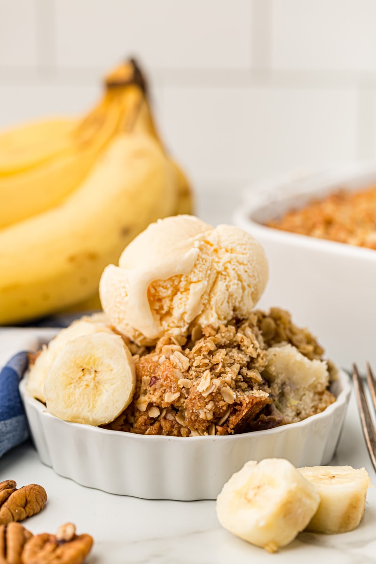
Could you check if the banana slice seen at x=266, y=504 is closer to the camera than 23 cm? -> Nope
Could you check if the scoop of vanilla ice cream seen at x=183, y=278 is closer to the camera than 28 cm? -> Nope
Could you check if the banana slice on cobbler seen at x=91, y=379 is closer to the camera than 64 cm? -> Yep
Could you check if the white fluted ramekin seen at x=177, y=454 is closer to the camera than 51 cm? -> Yep
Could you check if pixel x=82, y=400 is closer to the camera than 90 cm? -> Yep
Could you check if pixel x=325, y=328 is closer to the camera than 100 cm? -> Yep
